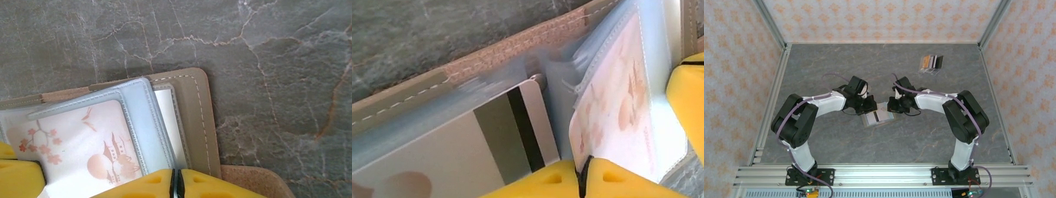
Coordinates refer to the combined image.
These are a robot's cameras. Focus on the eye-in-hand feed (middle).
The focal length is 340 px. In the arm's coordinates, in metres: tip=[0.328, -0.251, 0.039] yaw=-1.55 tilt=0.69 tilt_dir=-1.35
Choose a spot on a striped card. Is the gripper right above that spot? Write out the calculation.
Striped card: at (435, 159)
Where the gripper would land: (553, 153)
Gap right in the picture: about -0.034 m
Gap up in the picture: about 0.014 m
Picture right, in the arm's axes = (cos(yaw), sin(yaw)) = (cos(-1.55), sin(-1.55)) = (0.021, -1.000)
Picture up, in the arm's axes = (-sin(yaw), cos(yaw)) = (1.000, 0.021)
Move = gap right * picture right + gap up * picture up = -0.034 * (0.021, -1.000) + 0.014 * (1.000, 0.021) = (0.013, 0.034) m
New position = tip + move = (0.328, -0.251) + (0.013, 0.034) = (0.341, -0.217) m
Distance to move = sqrt(0.013^2 + 0.034^2) = 0.036 m
Lined up (within 0.02 m)? 0.036 >= 0.02, so no
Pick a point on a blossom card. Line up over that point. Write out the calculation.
Blossom card: at (617, 94)
Where the gripper would land: (553, 153)
Gap right in the picture: about 0.025 m
Gap up in the picture: about 0.012 m
Picture right, in the arm's axes = (cos(yaw), sin(yaw)) = (cos(-1.55), sin(-1.55)) = (0.021, -1.000)
Picture up, in the arm's axes = (-sin(yaw), cos(yaw)) = (1.000, 0.021)
Move = gap right * picture right + gap up * picture up = 0.025 * (0.021, -1.000) + 0.012 * (1.000, 0.021) = (0.013, -0.025) m
New position = tip + move = (0.328, -0.251) + (0.013, -0.025) = (0.341, -0.276) m
Distance to move = sqrt(0.013^2 + (-0.025)^2) = 0.028 m
Already lined up (within 0.02 m)? 0.028 >= 0.02, so no
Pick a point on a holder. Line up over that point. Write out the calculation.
Holder: at (409, 90)
Where the gripper would land: (553, 153)
Gap right in the picture: about -0.034 m
Gap up in the picture: about 0.028 m
Picture right, in the arm's axes = (cos(yaw), sin(yaw)) = (cos(-1.55), sin(-1.55)) = (0.021, -1.000)
Picture up, in the arm's axes = (-sin(yaw), cos(yaw)) = (1.000, 0.021)
Move = gap right * picture right + gap up * picture up = -0.034 * (0.021, -1.000) + 0.028 * (1.000, 0.021) = (0.027, 0.035) m
New position = tip + move = (0.328, -0.251) + (0.027, 0.035) = (0.355, -0.216) m
Distance to move = sqrt(0.027^2 + 0.035^2) = 0.044 m
Already lined up (within 0.02 m)? 0.044 >= 0.02, so no
